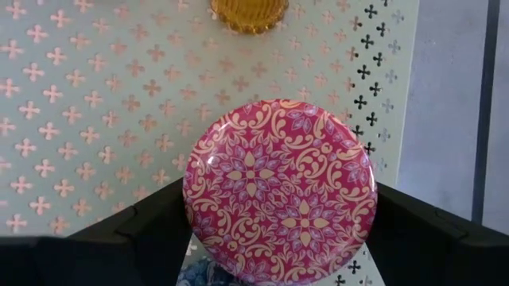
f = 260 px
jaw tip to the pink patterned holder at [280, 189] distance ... 3.2 centimetres
